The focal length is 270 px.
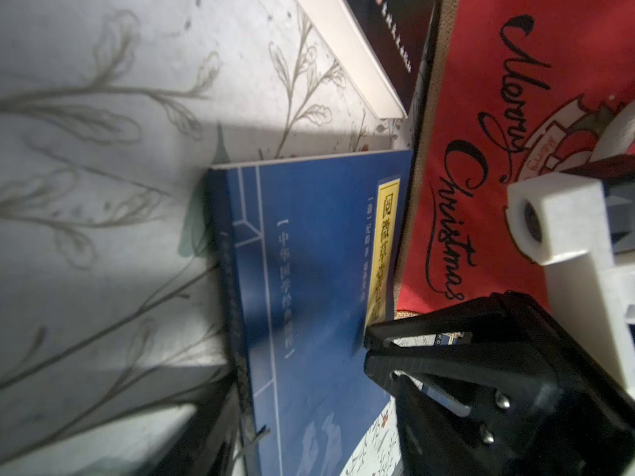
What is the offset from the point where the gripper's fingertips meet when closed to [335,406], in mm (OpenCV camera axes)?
(10, 34, 47)

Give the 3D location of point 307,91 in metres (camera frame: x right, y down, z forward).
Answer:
(-0.004, -0.051, 0.100)

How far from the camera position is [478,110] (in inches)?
7.41

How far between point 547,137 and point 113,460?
0.261 meters

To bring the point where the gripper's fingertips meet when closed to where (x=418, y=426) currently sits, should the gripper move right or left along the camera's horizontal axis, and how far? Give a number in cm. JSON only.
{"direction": "right", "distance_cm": 2.8}

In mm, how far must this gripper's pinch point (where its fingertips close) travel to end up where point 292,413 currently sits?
23

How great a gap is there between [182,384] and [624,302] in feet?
0.518

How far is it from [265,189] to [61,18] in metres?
0.049

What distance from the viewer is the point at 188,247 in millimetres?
73

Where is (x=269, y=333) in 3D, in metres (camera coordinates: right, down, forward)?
(-0.016, 0.030, 0.090)

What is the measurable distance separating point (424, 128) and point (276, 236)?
0.166 m

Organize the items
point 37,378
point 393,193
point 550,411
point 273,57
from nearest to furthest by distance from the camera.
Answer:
point 37,378, point 273,57, point 550,411, point 393,193

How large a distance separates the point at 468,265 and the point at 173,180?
213mm

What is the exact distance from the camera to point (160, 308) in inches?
2.76

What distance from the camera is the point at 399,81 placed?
0.122 meters

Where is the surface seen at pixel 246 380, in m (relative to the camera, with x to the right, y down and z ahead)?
(-0.024, 0.045, 0.089)

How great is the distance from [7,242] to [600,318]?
18.1 centimetres

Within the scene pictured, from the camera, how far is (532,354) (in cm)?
11.1

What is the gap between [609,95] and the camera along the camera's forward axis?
0.165 meters

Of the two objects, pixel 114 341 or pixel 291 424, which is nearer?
pixel 114 341

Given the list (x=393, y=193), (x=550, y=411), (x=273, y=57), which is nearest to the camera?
(x=273, y=57)

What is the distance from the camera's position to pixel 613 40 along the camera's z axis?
0.160 meters

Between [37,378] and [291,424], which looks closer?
[37,378]

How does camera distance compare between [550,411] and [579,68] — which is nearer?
[550,411]

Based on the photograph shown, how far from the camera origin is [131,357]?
6.6cm

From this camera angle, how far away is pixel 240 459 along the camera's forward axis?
100 mm

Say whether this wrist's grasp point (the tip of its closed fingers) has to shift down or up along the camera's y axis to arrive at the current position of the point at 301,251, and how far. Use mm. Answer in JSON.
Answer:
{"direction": "up", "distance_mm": 46}
